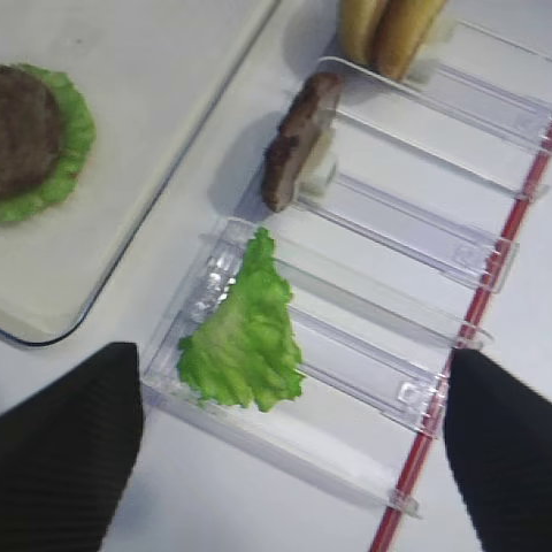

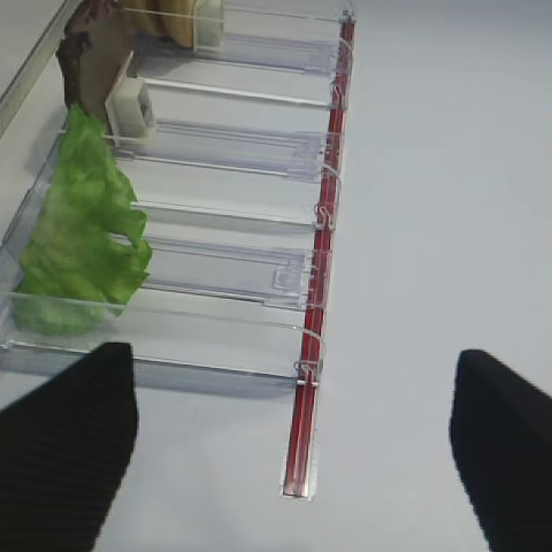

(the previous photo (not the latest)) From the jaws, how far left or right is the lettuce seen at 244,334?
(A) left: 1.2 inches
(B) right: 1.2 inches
(A) left: 1.2 inches
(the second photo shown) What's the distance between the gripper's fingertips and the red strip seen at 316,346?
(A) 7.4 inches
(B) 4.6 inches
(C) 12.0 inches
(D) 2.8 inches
(A) 7.4 inches
